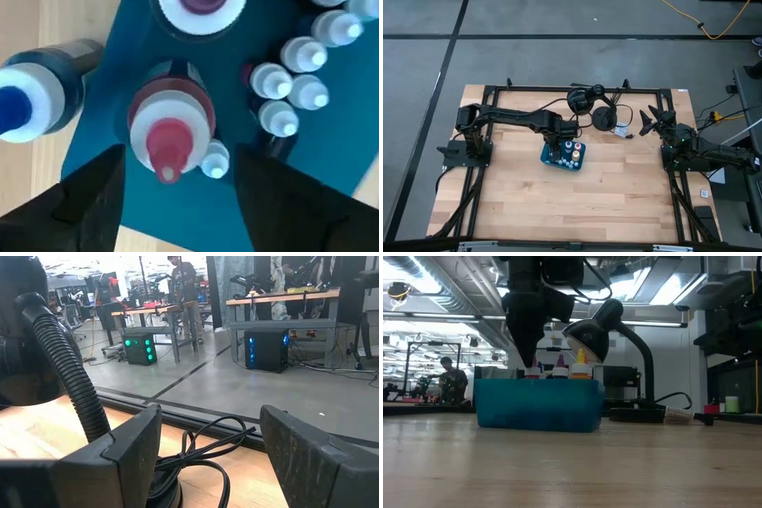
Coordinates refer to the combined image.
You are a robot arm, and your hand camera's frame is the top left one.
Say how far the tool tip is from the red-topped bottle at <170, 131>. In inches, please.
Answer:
My estimate: 0.6 inches.
